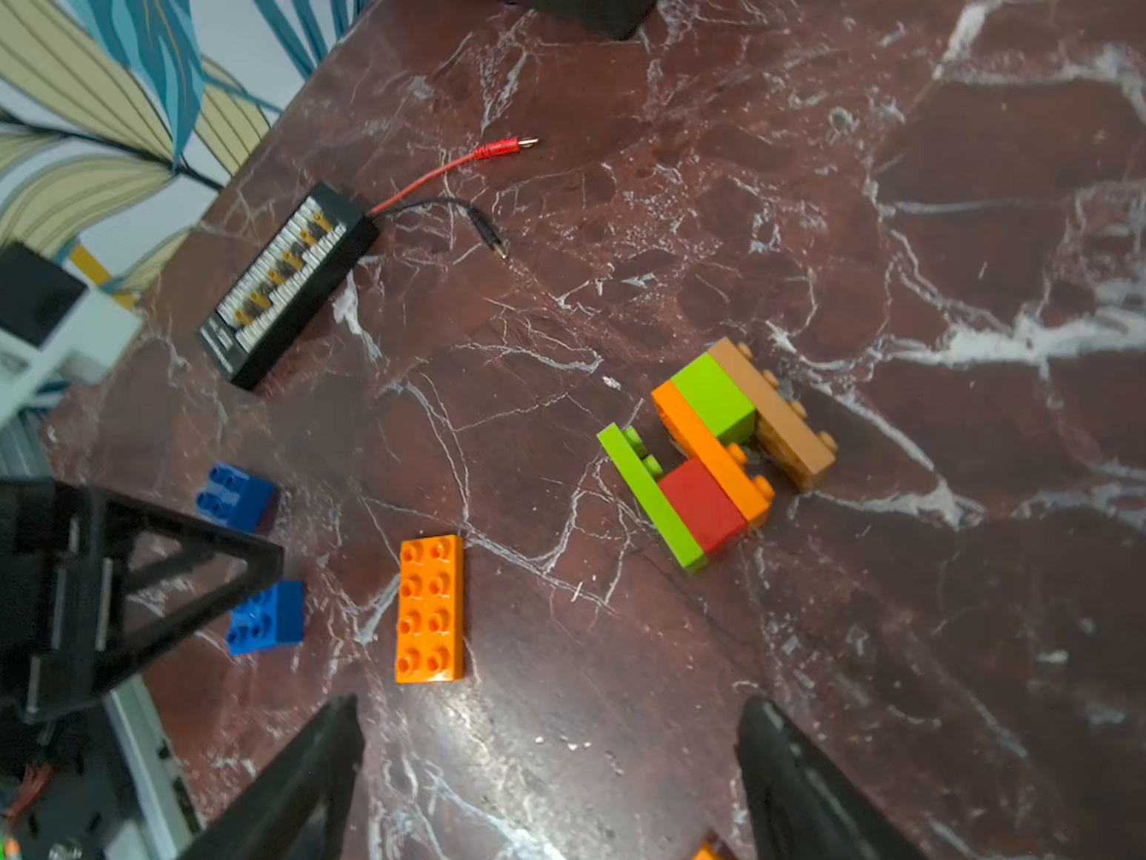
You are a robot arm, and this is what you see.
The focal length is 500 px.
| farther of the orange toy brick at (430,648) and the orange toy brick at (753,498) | the orange toy brick at (430,648) |
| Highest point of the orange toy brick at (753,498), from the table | 3.2 cm |
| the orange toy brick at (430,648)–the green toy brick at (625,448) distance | 13.0 cm |
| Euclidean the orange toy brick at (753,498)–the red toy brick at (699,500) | 1.9 cm |
